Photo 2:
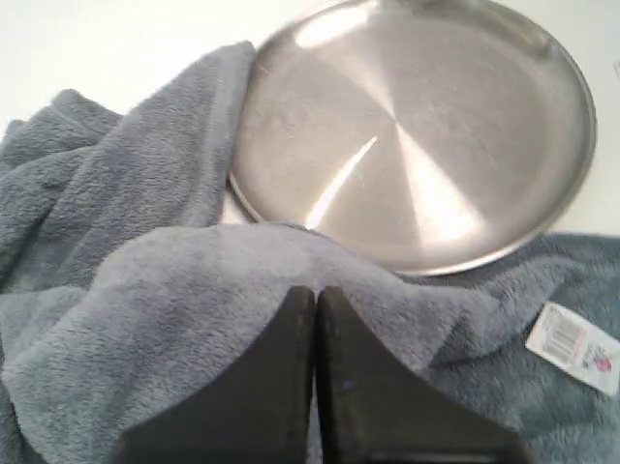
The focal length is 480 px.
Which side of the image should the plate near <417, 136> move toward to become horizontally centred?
left
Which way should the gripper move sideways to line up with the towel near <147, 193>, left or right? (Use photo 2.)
left
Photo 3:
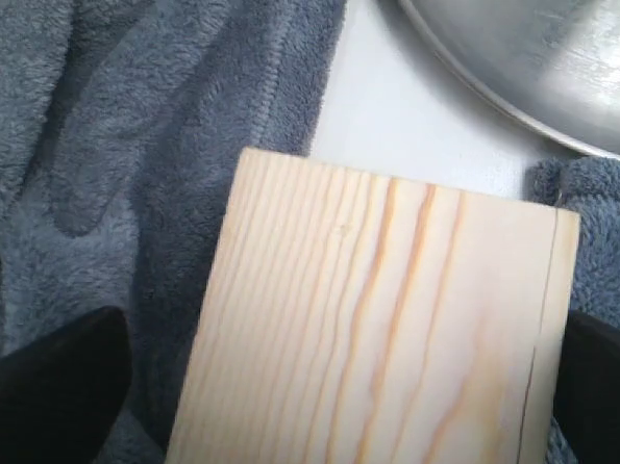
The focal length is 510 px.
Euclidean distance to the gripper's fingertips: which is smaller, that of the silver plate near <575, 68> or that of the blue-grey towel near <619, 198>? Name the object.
blue-grey towel
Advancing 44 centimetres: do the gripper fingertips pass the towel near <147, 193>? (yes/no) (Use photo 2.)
yes
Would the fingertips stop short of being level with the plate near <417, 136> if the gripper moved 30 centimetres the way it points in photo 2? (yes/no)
no
